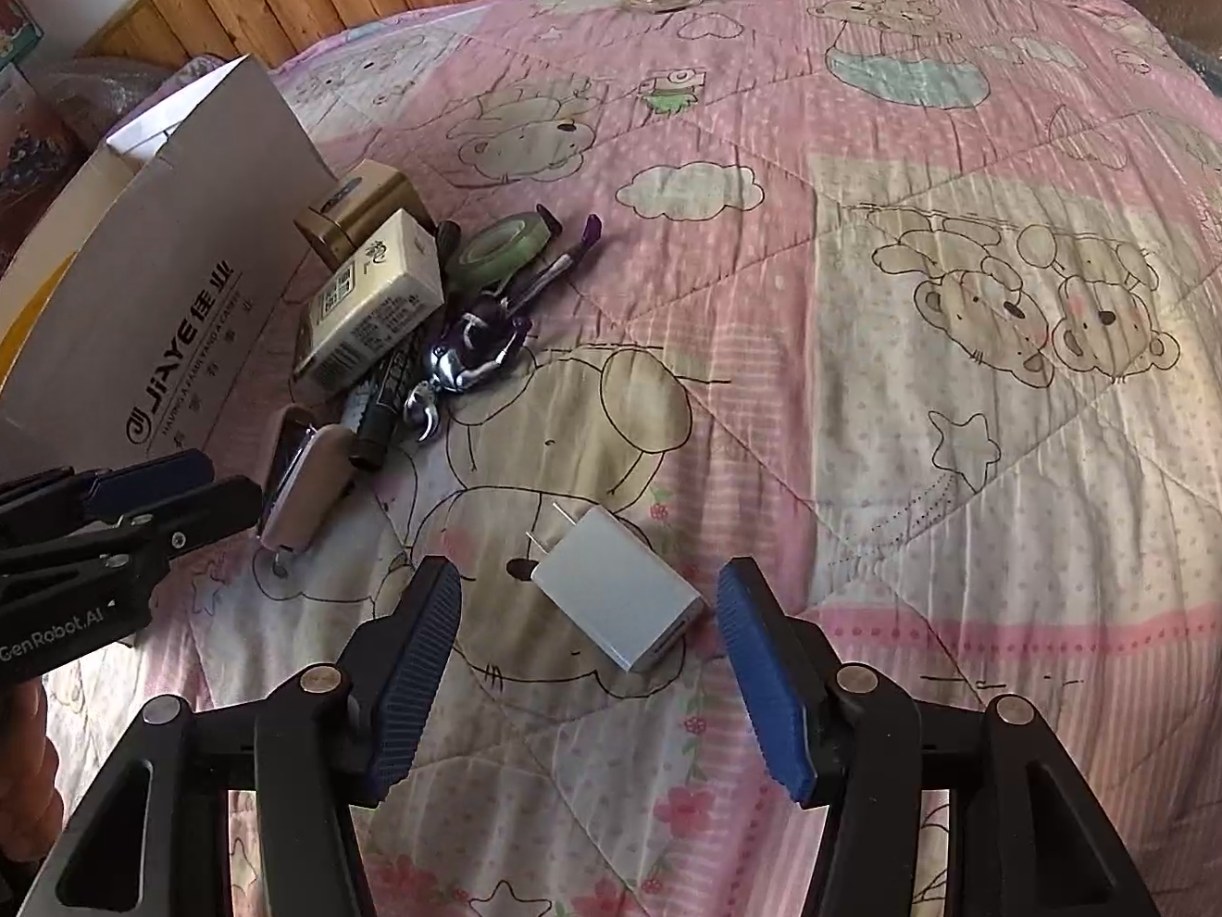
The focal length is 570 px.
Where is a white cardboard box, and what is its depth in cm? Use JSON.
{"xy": [106, 350], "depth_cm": 19.0}
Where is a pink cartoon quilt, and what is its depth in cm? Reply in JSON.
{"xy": [950, 312], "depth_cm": 18.6}
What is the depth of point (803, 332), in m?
0.20
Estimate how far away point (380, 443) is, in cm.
20.8
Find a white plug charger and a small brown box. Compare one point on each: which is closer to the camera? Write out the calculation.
White plug charger: at (616, 588), depth ~ 15.4 cm
Small brown box: at (338, 225), depth ~ 23.4 cm
Depths: 15.4 < 23.4
Closer to the camera: white plug charger
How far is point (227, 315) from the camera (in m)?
0.26
